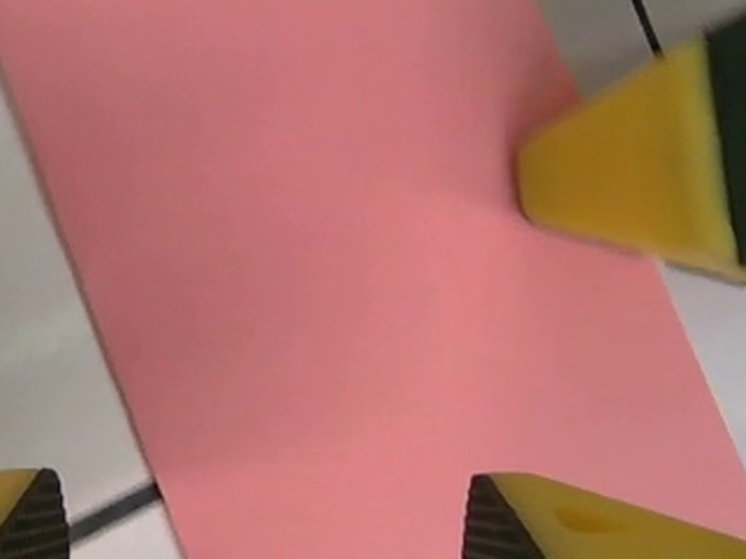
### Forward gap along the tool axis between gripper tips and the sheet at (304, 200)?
8.7cm

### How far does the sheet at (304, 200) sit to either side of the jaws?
0.8cm to the right

